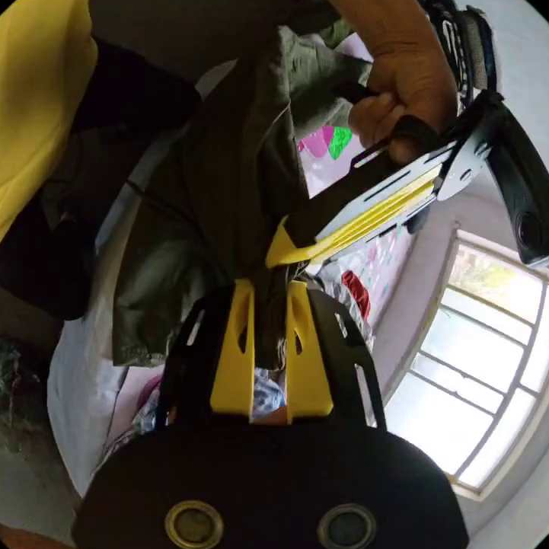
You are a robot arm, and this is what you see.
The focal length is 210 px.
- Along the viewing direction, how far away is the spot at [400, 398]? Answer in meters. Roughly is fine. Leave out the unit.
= 1.92
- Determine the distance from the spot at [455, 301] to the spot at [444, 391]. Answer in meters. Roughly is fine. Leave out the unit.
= 1.00
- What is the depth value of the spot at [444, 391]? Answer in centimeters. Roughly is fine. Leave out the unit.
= 168
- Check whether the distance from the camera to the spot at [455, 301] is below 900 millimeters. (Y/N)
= N
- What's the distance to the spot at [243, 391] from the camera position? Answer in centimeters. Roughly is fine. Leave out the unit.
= 6
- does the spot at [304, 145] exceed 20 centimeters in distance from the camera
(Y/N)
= Y
